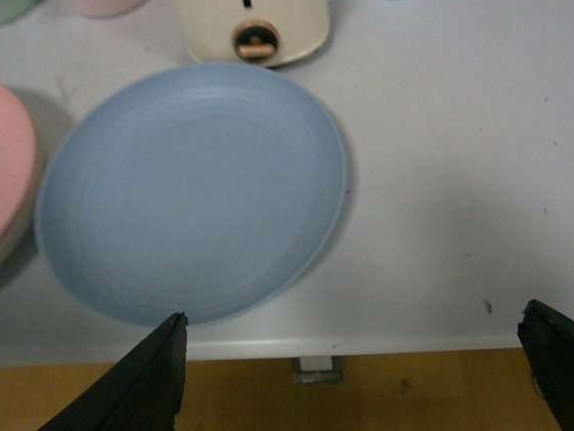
The blue plate at (191, 188) has a depth from the camera of 33 cm.
In this image, the depth of the spot at (337, 217) is roughly 29 cm.
From the look of it, the spot at (510, 191) is 30 cm from the camera.
Comparing the spot at (563, 231) with the spot at (1, 156), the nearer to the camera is the spot at (563, 231).
Going straight from the spot at (187, 214) to the blue plate at (191, 188) covers 2 cm.
The direct distance between the spot at (412, 216) and the spot at (510, 191) works out to 8 cm.
